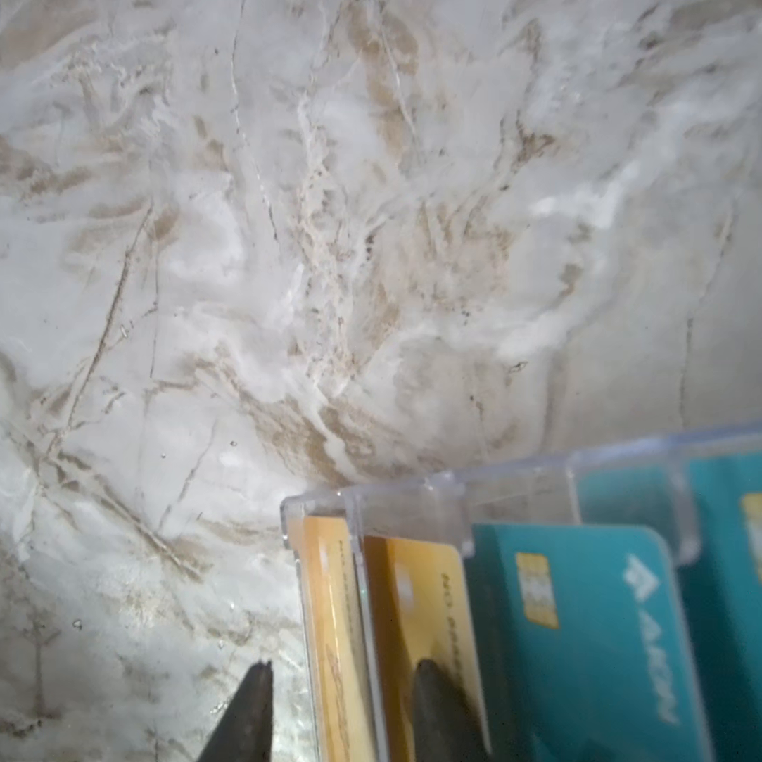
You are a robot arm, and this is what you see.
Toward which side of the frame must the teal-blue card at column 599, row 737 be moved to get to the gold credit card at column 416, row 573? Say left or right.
Left.

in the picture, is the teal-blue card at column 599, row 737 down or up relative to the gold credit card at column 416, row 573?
Down.

